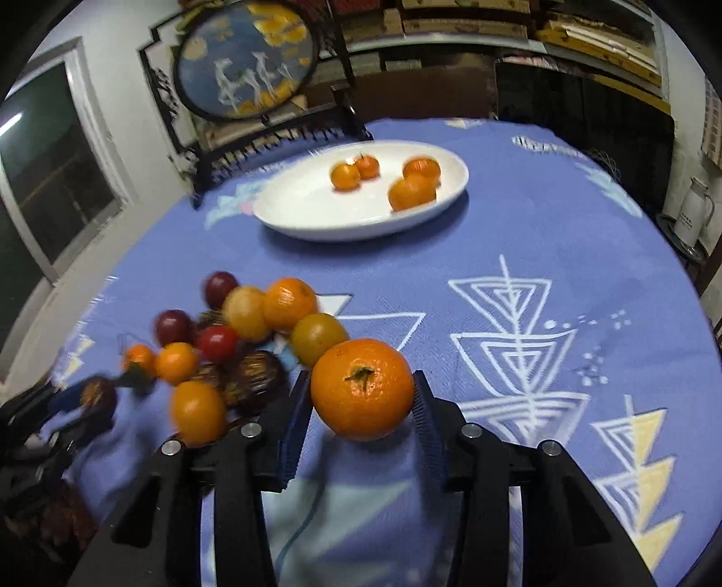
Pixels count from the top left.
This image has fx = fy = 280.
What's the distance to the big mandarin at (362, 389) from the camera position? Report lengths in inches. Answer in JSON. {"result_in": 3.8}
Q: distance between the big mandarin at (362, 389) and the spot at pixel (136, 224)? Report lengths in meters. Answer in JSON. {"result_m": 1.523}
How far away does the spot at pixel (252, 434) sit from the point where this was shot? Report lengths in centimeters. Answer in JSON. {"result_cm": 7.2}
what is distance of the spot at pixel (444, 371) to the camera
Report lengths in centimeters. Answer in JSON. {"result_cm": 16.0}
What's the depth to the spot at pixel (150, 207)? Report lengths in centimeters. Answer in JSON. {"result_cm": 105.7}
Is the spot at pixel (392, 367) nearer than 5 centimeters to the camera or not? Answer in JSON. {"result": false}
